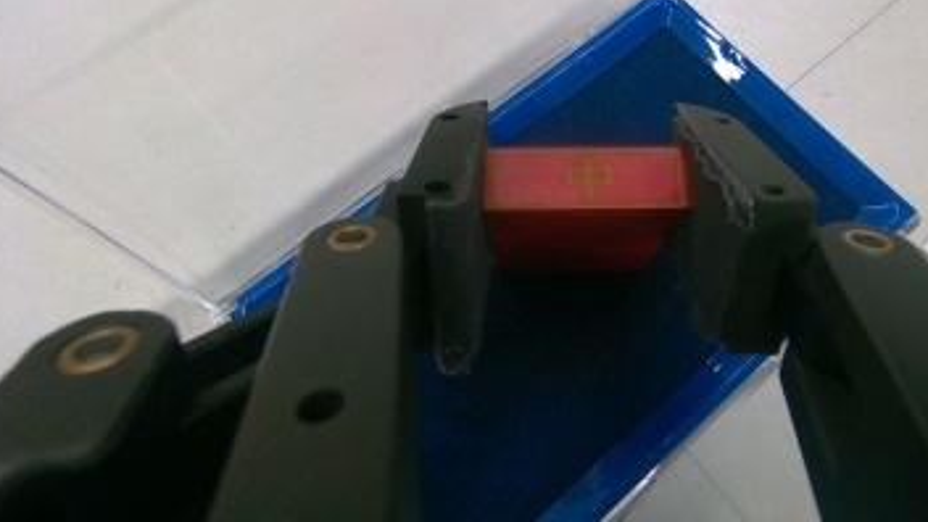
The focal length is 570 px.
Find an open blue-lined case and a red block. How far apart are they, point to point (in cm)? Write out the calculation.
Open blue-lined case: pixel (823, 172), depth ≈ 13.4 cm
Red block: pixel (586, 204), depth ≈ 8.2 cm
Gap in the image plane ≈ 6.1 cm
Depth gap = 13.4 − 8.2 = 5.2 cm
Distance = √(gap in the image plane² + depth gap²) = √(6.1² + 5.2²) = 8.0 cm
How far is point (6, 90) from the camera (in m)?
0.159
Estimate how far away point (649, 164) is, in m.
0.086
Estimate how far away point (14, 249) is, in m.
0.144
